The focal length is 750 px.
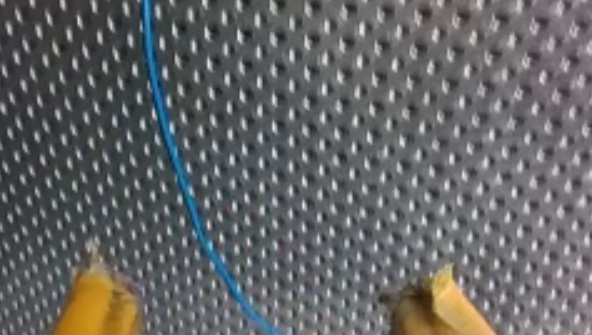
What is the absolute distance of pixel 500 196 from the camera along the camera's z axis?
47.9cm

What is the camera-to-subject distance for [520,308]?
0.535 meters

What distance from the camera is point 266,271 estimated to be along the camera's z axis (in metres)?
0.557

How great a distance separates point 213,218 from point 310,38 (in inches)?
6.34

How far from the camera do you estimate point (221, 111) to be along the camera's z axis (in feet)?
1.563

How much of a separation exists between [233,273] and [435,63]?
22.8cm

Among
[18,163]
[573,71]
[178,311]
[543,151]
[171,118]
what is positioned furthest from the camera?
[178,311]

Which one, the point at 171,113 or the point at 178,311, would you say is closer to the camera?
the point at 171,113

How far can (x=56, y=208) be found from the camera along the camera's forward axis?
556 millimetres

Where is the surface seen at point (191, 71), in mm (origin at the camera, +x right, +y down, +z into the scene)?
(-65, -59, 462)

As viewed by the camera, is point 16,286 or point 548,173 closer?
point 548,173

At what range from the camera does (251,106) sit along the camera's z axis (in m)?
0.471

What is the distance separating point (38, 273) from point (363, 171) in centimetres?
29.3

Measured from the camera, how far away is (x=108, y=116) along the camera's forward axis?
49.4 cm

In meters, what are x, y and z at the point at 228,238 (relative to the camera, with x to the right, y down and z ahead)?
(-0.049, 0.052, 0.544)

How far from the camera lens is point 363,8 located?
1.374 feet

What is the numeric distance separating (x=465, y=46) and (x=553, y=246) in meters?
0.156
